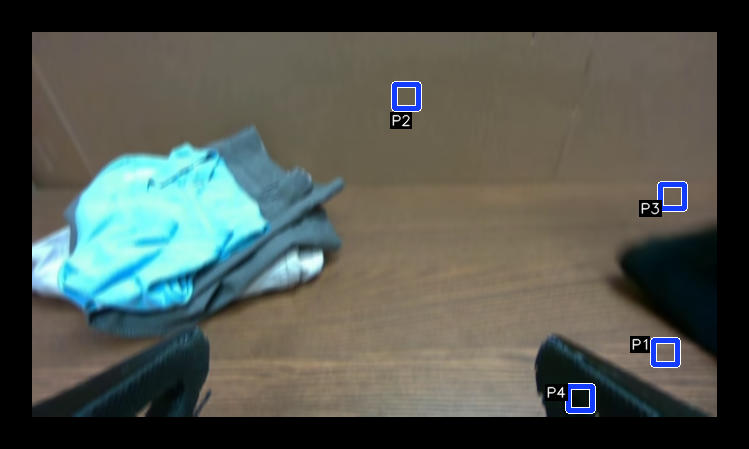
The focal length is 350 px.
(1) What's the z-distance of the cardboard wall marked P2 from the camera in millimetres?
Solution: 542 mm
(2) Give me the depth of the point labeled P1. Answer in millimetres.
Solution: 303 mm
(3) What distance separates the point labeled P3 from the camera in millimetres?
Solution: 586 mm
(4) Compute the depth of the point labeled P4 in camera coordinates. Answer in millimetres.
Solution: 77 mm
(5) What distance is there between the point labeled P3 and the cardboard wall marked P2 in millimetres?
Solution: 485 mm
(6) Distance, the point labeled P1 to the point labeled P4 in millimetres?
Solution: 317 mm
